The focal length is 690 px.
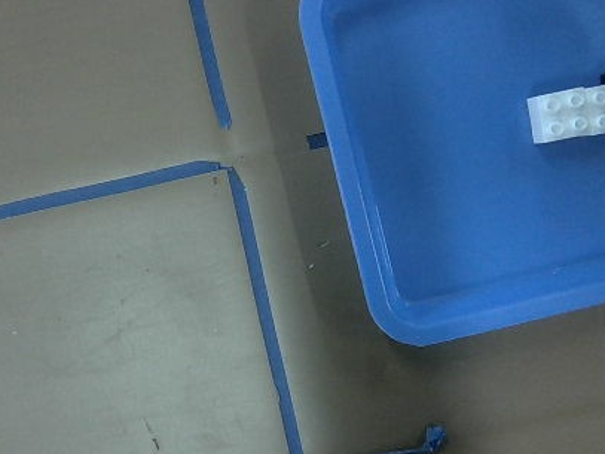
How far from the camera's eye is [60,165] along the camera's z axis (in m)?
0.492

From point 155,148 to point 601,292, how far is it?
32.6cm

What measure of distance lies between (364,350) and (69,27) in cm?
31.7

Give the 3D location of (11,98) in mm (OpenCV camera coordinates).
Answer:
(-210, -92, 487)

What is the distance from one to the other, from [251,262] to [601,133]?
10.42 inches

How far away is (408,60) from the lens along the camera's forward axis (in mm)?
492

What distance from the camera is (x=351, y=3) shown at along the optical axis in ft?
1.590

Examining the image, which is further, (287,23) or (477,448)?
(477,448)

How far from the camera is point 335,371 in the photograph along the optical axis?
0.511 m

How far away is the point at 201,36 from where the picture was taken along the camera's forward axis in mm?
487

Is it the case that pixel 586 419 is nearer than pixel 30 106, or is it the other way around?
pixel 30 106

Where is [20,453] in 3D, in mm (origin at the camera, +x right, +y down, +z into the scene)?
(-215, 172, 509)

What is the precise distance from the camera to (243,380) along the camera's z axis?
1.673 ft

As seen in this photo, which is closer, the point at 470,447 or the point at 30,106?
the point at 30,106

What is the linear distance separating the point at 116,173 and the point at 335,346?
0.204 m

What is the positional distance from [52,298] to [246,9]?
0.253 meters

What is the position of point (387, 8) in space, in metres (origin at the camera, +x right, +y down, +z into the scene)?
(0.059, -0.153, 0.488)

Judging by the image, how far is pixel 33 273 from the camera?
0.498 metres

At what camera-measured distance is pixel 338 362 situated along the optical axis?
511 mm

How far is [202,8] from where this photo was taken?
48.6cm

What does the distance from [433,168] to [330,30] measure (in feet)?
0.400
